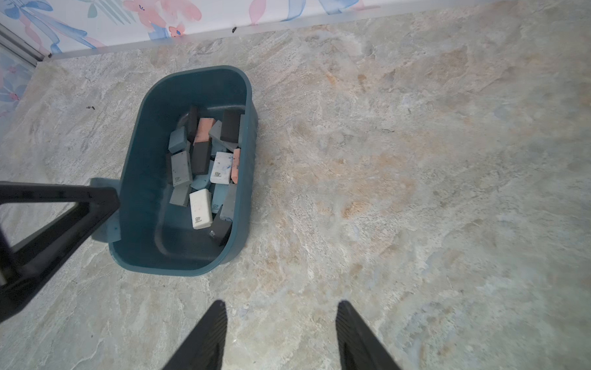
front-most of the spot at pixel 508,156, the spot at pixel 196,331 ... the spot at pixel 196,331
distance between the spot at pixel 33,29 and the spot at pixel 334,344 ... 826 millimeters
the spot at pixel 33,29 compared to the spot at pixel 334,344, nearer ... the spot at pixel 334,344
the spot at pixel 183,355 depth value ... 63 millimeters
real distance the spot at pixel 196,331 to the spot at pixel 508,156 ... 338 millimeters
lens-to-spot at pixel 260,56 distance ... 370 millimeters
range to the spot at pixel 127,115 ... 387 millimeters
